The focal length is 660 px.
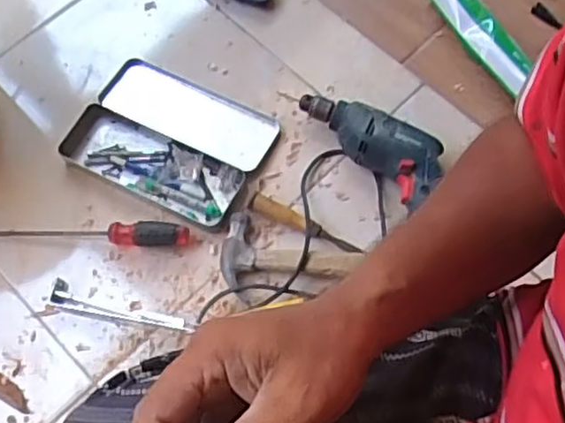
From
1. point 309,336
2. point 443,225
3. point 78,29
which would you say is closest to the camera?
point 309,336

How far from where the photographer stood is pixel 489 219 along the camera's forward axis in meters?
0.43

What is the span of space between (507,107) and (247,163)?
0.40 m

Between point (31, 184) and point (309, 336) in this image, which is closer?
point (309, 336)

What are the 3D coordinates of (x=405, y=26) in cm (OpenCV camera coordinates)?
(22.0, -33.1, 118.6)

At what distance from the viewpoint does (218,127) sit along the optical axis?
96.2 centimetres

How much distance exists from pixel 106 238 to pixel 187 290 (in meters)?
0.13

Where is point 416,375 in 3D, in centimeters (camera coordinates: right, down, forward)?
(9.1, 11.2, 44.4)

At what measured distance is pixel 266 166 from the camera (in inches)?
36.85

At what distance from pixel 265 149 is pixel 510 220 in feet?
1.87

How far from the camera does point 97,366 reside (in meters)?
0.84

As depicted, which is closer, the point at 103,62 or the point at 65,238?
the point at 65,238

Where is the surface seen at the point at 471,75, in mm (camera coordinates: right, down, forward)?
(294, -211, 1024)

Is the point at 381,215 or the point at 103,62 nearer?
the point at 381,215

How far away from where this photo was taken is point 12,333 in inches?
34.04

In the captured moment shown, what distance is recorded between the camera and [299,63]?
0.99m

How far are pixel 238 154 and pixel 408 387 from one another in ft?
1.88

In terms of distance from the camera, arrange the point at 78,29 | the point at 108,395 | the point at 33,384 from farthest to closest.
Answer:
the point at 78,29, the point at 33,384, the point at 108,395

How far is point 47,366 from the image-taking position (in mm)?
846

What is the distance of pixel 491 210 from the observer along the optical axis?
1.393ft

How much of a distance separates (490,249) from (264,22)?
0.70 m

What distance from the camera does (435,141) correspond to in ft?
2.91

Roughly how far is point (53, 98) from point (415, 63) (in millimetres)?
561
